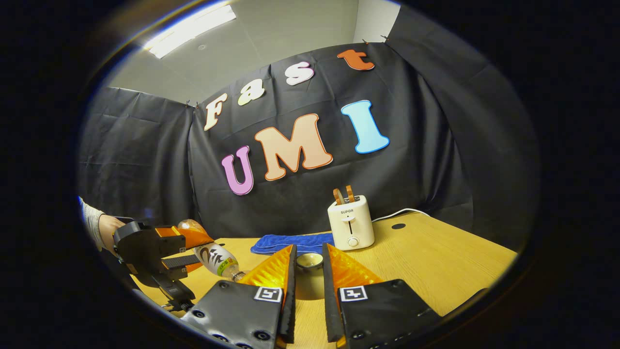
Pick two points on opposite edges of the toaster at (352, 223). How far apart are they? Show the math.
Physical span ≈ 12.1 cm
Edges: (331, 228), (371, 219)
Span in the image = sqrt((371 - 331)^2 + (228 - 219)^2) = 41 px
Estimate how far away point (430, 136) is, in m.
0.538
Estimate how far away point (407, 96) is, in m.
0.581
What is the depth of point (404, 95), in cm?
58.9
